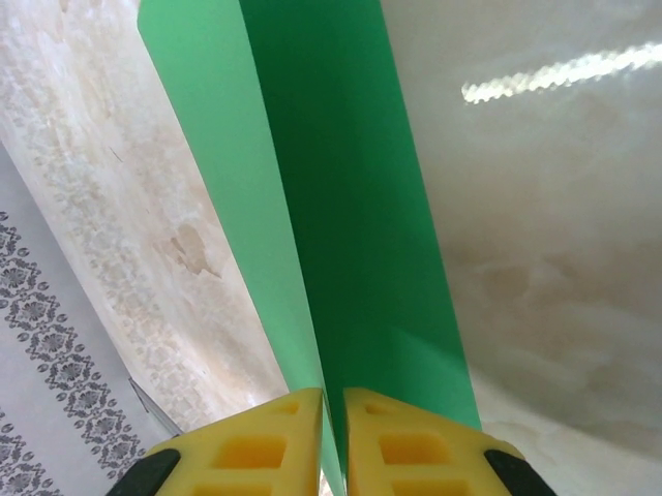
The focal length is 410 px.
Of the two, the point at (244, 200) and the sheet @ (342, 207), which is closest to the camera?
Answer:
the sheet @ (342, 207)
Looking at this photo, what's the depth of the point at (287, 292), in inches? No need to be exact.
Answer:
about 4 inches
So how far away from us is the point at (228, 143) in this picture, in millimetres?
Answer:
about 108 millimetres
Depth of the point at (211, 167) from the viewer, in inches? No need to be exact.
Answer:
about 5 inches
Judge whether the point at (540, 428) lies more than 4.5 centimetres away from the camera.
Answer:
yes
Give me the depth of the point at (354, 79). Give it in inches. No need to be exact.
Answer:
about 3 inches
